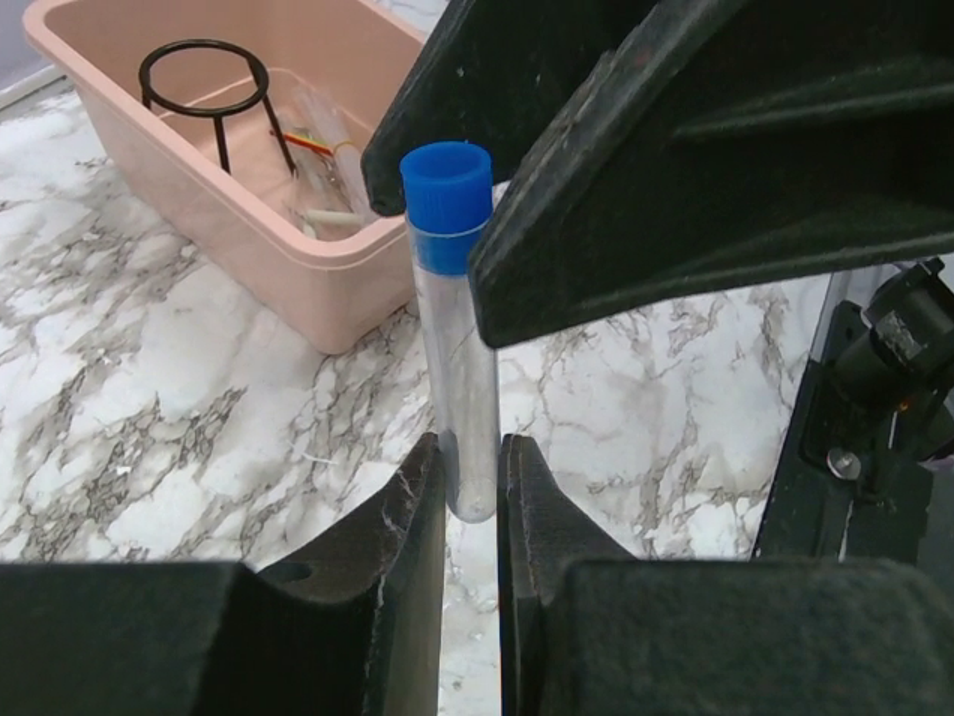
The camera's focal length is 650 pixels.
The separation between the fingertips and the blue cap measures 2.9 inches.
